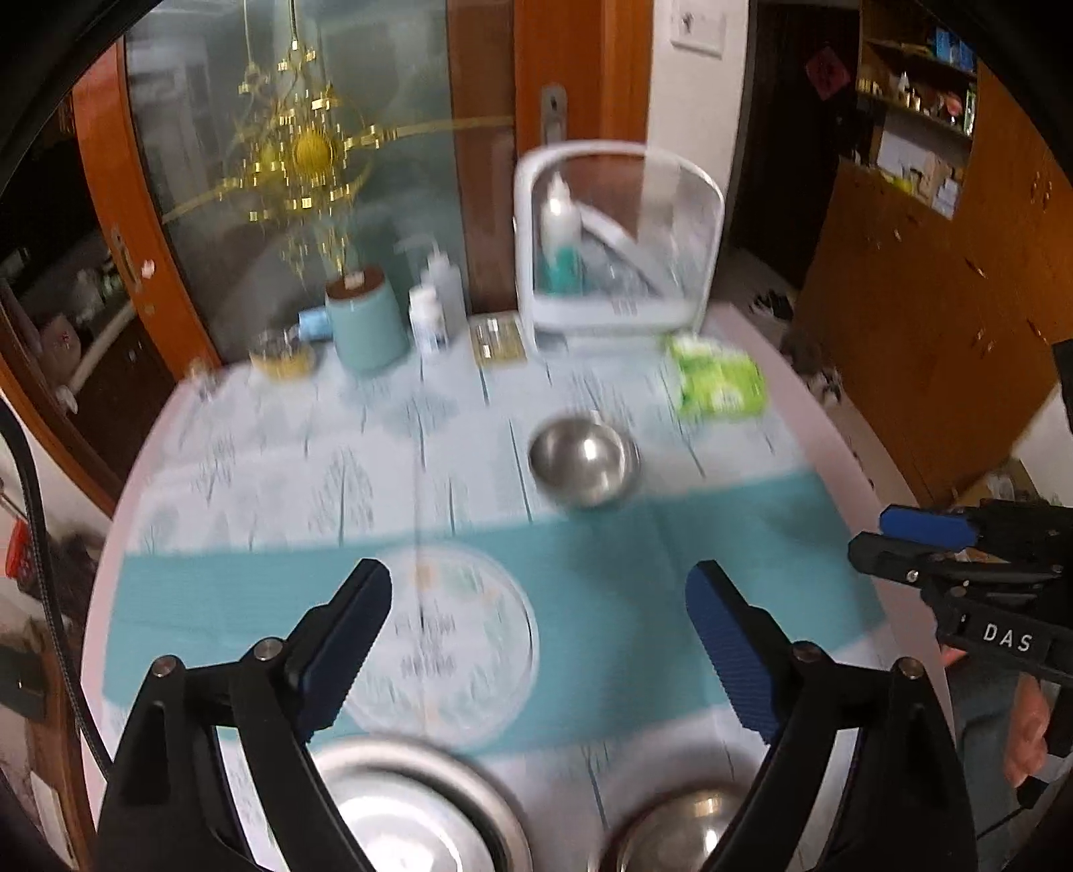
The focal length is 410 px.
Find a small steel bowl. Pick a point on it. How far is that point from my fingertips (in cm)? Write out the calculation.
Where the fingertips would meet: pixel (533, 562), depth ≈ 13.1 cm
Small steel bowl: pixel (582, 460), depth ≈ 42.0 cm
Ahead = object depth - fingertip depth = 42.0 - 13.1 = 28.9 cm
Right of the fingertips ≈ 4.9 cm
Down from the fingertips ≈ -2.9 cm
Total distance = √(ahead² + right² + down²) = √(28.9² + 4.9² + (-2.9)²) = 29.5 cm
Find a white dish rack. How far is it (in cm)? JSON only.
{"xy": [617, 249], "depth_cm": 43.0}
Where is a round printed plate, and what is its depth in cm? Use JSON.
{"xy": [440, 647], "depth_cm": 33.3}
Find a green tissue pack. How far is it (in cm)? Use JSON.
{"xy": [720, 382], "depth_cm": 47.7}
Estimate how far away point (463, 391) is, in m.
0.538
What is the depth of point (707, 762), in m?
0.257
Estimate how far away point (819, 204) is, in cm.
179.5
